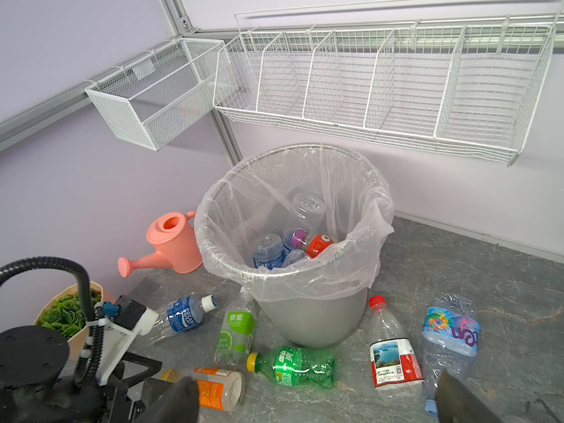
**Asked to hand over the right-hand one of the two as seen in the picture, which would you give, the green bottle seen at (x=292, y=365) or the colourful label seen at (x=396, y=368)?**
The colourful label.

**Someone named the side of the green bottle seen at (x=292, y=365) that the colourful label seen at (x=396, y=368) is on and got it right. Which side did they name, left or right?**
Right.

